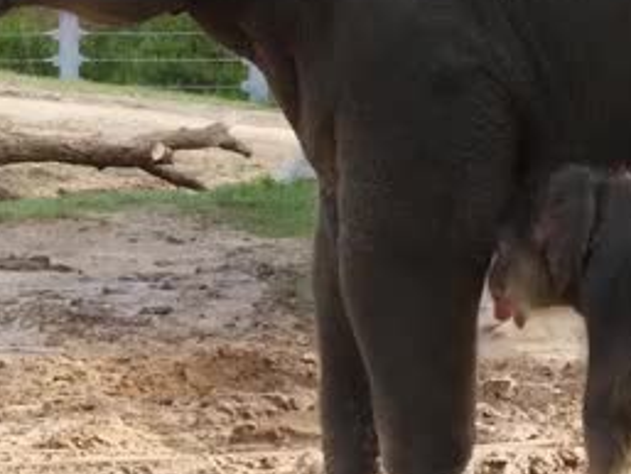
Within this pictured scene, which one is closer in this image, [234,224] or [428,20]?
[428,20]

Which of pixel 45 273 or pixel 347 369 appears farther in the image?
pixel 45 273

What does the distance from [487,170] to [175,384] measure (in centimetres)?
767

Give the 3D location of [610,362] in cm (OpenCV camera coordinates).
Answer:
(67, 29, 1669)

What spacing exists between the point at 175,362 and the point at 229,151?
13.8 metres

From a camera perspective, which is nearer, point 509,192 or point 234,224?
point 509,192

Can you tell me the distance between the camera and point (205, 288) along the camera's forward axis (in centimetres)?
2663

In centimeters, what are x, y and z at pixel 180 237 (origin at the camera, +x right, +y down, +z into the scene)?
(-52, 0, 2844)

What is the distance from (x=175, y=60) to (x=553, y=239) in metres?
43.3

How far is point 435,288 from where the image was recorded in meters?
16.0

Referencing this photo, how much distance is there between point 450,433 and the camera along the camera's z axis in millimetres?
16229

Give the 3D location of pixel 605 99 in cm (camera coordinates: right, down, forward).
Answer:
(63, -30, 1586)

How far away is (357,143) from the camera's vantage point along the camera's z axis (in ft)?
52.2

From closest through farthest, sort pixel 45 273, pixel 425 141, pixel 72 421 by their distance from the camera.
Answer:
pixel 425 141
pixel 72 421
pixel 45 273

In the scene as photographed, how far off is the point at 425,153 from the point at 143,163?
18.3 meters

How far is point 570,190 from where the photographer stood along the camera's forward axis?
1637 cm

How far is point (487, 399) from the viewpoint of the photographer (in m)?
22.7

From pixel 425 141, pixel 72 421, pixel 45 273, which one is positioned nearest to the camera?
pixel 425 141

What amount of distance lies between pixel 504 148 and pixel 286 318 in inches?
385

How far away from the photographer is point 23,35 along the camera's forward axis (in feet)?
202

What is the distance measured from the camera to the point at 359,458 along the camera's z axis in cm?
1711

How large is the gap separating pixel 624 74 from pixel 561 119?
0.30 meters

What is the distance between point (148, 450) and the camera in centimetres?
2122
